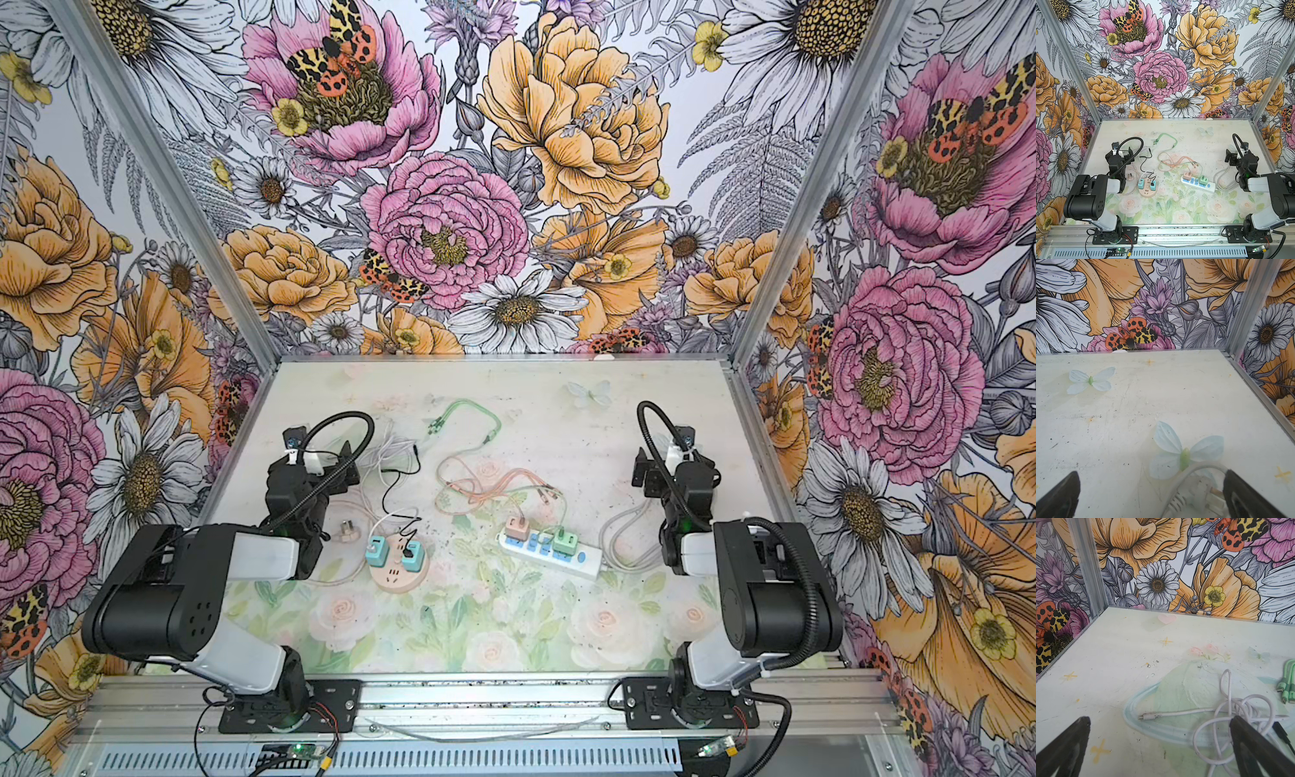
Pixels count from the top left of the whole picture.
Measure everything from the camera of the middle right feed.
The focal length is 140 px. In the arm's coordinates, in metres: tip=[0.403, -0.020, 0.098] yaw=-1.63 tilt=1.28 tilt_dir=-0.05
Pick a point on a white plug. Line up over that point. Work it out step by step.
White plug: at (1192, 501)
Where the gripper would land: (1151, 512)
Gap right in the picture ≈ 0.043 m
Gap up in the picture ≈ 0.005 m
Picture right, in the arm's axes = (cos(yaw), sin(yaw)) = (cos(-1.63), sin(-1.63)) = (-0.059, -0.998)
Picture up, in the arm's axes = (-sin(yaw), cos(yaw)) = (0.998, -0.059)
Move = gap right * picture right + gap up * picture up = 0.043 * (-0.059, -0.998) + 0.005 * (0.998, -0.059) = (0.002, -0.043) m
New position = tip + move = (0.403, -0.020) + (0.002, -0.043) = (0.405, -0.063) m
Distance to move = sqrt(0.002^2 + (-0.043)^2) = 0.043 m
Lined up before the move (within 0.02 m)? 0.043 >= 0.02, so no
